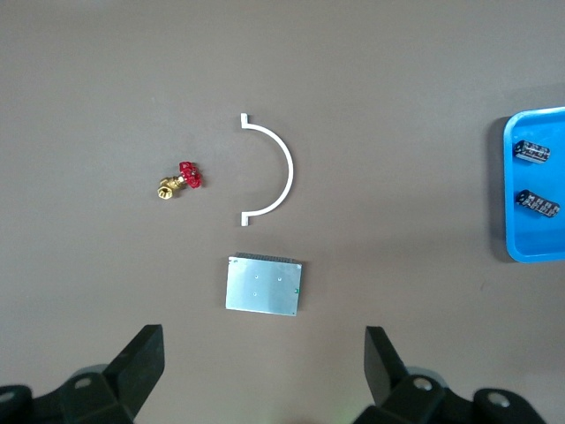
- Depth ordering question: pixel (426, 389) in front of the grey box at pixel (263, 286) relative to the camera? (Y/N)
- Y
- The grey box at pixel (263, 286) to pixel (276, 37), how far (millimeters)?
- About 439 mm
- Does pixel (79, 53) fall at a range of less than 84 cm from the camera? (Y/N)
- Y
